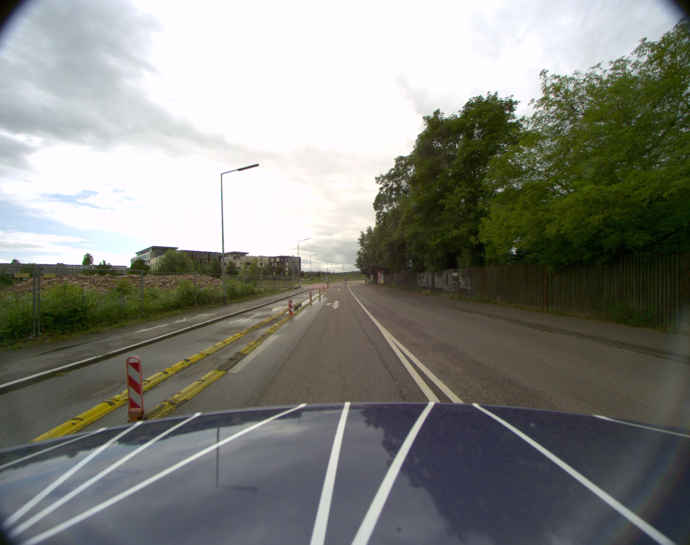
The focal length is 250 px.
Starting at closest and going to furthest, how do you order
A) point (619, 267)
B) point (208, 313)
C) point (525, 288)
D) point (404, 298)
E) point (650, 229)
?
point (650, 229) → point (619, 267) → point (525, 288) → point (208, 313) → point (404, 298)

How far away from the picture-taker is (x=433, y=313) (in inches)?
462

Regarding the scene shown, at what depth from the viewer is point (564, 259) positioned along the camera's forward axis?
29.8 feet

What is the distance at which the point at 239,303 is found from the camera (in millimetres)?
17664

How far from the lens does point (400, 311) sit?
1269 centimetres

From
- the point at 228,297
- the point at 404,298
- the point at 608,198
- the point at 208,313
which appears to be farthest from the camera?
the point at 404,298

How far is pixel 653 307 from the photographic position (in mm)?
6880

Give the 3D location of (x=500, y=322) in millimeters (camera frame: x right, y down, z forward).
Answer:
(5922, 1915, 9309)

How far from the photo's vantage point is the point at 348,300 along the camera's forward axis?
19.0 metres

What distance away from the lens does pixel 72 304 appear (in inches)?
302

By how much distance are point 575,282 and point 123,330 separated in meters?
16.1

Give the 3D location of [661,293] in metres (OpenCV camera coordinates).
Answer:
(8.73, 0.59, 6.72)

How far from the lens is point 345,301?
17722 millimetres

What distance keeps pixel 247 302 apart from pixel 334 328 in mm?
12095

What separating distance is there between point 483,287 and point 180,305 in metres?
16.2

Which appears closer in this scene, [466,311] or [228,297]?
[466,311]

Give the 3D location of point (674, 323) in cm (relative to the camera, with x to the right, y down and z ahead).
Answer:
(872, 135, 645)

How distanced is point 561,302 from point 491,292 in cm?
399

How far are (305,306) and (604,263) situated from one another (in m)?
13.1

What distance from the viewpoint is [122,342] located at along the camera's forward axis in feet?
23.2

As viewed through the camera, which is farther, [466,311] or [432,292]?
[432,292]

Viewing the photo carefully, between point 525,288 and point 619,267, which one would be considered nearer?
point 619,267

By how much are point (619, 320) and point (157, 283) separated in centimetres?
3050
